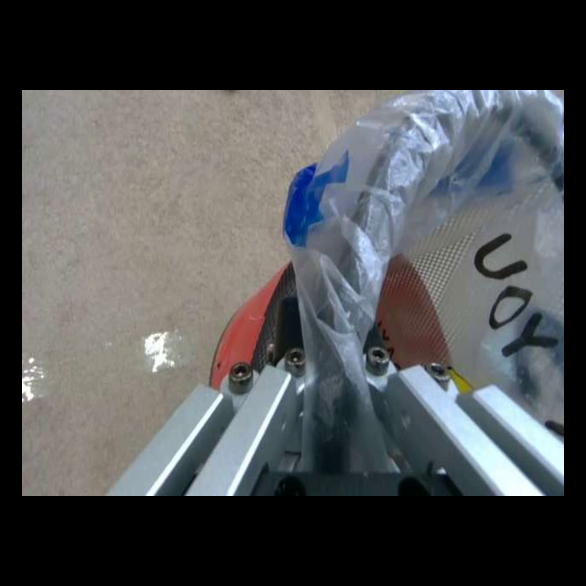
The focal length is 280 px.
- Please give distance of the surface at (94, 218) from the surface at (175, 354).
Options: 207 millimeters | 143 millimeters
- 207 millimeters
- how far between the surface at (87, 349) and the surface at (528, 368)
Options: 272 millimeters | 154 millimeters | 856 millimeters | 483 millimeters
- 483 millimeters
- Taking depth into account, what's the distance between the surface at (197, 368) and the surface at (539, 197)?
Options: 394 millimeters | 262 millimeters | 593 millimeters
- 394 millimeters
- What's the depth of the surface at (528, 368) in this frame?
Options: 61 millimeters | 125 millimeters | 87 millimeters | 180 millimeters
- 180 millimeters
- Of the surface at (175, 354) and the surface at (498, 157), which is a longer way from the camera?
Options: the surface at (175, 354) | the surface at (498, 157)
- the surface at (175, 354)
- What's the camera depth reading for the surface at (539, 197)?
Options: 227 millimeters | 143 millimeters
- 143 millimeters
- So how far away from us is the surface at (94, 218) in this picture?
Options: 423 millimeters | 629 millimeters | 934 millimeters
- 423 millimeters
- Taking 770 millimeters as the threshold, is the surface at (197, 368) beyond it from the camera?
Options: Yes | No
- No
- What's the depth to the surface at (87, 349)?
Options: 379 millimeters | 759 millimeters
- 379 millimeters
